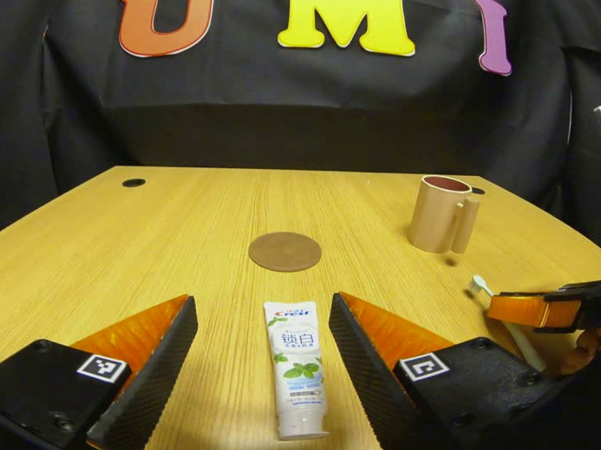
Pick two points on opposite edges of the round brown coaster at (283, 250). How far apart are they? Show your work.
Physical size: about 8.9 cm
Opposite edges: (248, 251), (320, 251)
Size in the image = 320 - 248 = 72 px
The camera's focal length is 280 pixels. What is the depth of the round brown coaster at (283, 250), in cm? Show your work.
Distance = focal length * physical size / size in the image = 280 * 8.9 / 72 = 34.6 cm
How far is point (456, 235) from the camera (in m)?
0.28
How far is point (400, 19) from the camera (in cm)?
51.9
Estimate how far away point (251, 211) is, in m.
0.45
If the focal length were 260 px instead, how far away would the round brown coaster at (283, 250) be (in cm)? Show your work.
Distance = focal length * physical size / size in the image = 260 * 8.9 / 72 = 32.1 cm
